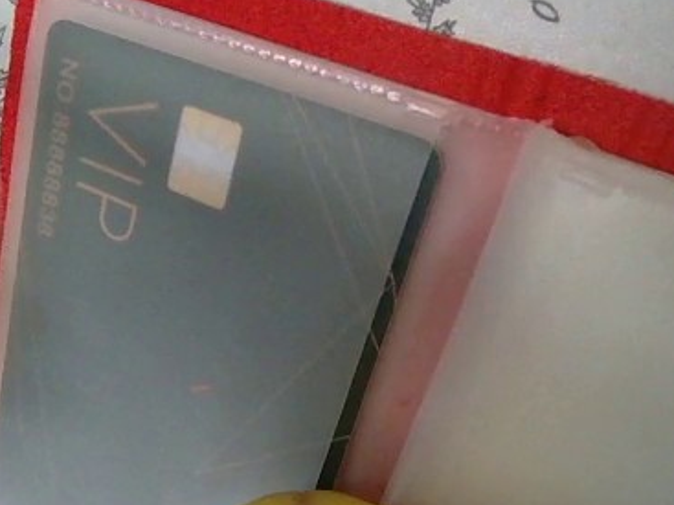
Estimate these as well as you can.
* **the spot at pixel 340,120 camera range:** 8 centimeters
* **farthest of the spot at pixel 614,347 and the spot at pixel 138,281:** the spot at pixel 138,281
* **the credit card at 197,347 / the card holder at 309,10 distance:** 5 centimeters
* **the card holder at 309,10 distance from viewpoint:** 9 centimeters
* **the credit card at 197,347 depth estimate:** 10 centimeters
* **the spot at pixel 219,17 depth from viewpoint:** 9 centimeters
